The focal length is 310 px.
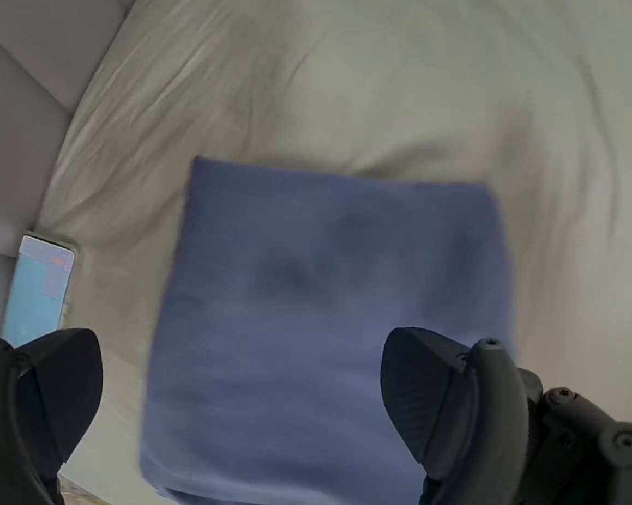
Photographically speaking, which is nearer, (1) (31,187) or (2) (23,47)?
(2) (23,47)

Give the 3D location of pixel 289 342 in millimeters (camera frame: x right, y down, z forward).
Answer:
(-15, 58, 193)

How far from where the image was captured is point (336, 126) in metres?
0.22

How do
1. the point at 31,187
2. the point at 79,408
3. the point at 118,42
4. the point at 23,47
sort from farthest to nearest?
the point at 118,42, the point at 31,187, the point at 23,47, the point at 79,408

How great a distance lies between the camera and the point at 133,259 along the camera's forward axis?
20.1cm

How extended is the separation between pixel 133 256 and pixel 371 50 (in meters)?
0.26

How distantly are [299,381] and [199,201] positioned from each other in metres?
0.14

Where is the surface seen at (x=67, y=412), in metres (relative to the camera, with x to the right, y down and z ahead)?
(-0.065, 0.050, 0.062)

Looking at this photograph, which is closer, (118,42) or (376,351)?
(376,351)

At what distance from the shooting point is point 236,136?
21.7 centimetres

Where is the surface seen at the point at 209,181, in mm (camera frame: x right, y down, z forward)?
(-76, -51, 209)

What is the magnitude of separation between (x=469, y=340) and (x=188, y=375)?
0.18 m

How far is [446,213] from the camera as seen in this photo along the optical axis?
0.20 metres

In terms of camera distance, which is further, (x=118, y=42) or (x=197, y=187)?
(x=118, y=42)

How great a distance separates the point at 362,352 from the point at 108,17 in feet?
1.37

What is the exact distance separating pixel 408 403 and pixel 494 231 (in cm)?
15.4

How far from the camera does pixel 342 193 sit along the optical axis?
0.20 meters

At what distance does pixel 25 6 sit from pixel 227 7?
206 millimetres

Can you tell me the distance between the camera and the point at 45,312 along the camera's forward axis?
185 millimetres

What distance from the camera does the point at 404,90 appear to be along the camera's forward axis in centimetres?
22.2

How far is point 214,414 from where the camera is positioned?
7.18 inches

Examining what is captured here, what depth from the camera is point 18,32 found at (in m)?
0.12

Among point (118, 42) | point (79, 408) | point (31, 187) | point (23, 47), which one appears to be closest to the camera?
point (79, 408)
